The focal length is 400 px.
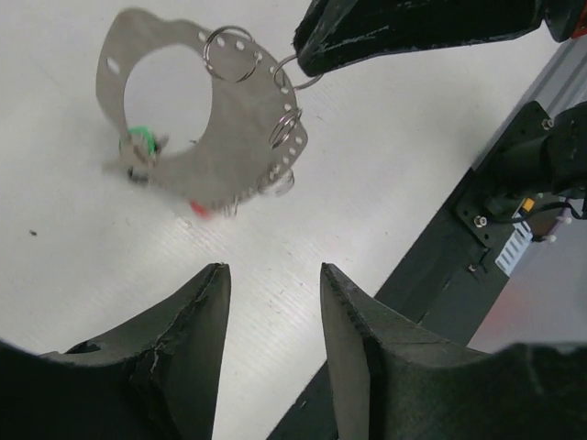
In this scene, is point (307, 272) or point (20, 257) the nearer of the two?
point (20, 257)

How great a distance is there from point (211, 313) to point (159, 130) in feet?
0.941

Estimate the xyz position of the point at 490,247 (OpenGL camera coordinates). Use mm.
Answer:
(228, -33, -470)

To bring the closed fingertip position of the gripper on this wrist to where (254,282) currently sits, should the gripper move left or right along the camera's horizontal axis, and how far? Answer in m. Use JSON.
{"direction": "left", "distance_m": 0.030}

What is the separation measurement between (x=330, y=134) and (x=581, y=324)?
1.342 ft

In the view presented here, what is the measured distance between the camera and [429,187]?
1.482 feet

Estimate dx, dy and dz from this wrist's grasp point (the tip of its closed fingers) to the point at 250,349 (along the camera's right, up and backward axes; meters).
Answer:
(-0.033, -0.102, -0.222)

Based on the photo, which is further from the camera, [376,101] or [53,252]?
[376,101]

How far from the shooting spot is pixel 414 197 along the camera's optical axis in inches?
17.47

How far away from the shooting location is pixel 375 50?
0.147 m

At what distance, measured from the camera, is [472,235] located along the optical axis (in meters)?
0.463

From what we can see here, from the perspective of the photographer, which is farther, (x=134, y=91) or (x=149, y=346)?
(x=134, y=91)

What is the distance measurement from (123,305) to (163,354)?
298 millimetres

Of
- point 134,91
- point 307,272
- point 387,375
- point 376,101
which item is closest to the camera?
point 387,375

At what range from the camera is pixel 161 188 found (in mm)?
353

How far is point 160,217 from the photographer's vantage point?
35.2 cm

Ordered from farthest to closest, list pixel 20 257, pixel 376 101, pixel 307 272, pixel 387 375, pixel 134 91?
pixel 376 101
pixel 307 272
pixel 134 91
pixel 20 257
pixel 387 375

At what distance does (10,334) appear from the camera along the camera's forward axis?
305 mm

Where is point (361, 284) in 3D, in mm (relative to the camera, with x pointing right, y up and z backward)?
(70, -67, -415)

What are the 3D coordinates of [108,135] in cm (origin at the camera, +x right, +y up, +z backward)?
(-16.2, 7.4, -34.2)

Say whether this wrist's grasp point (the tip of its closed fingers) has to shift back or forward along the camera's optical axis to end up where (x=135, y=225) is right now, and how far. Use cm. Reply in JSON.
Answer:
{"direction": "forward", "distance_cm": 19.5}

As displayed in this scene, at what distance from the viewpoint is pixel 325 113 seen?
1.358ft

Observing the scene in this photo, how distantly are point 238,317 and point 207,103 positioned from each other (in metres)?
0.204

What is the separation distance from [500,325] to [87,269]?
1.471 feet

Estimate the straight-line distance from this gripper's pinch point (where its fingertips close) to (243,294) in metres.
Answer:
0.232

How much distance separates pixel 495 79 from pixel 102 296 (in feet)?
1.647

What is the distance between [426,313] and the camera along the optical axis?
44.0cm
